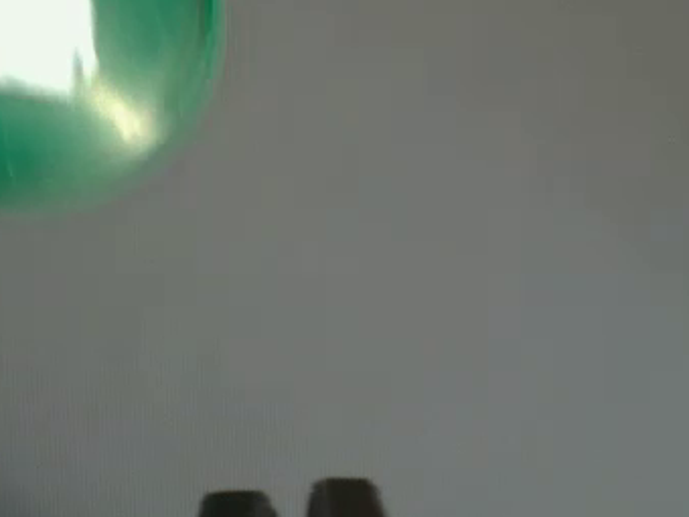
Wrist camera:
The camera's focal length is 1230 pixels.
Operator: Depth of point (x=108, y=471) from the viewer, in cm? Number only.
Robot: 26
Operator: Depth of point (x=633, y=53) from the viewer, in cm? Number only.
Robot: 30
Operator: Depth of point (x=617, y=230) from the viewer, in cm? Number only.
Robot: 31
Operator: Depth of point (x=136, y=47) from the viewer, in cm? Number only.
Robot: 26
Operator: Depth of point (x=80, y=313) from the viewer, in cm? Number only.
Robot: 26
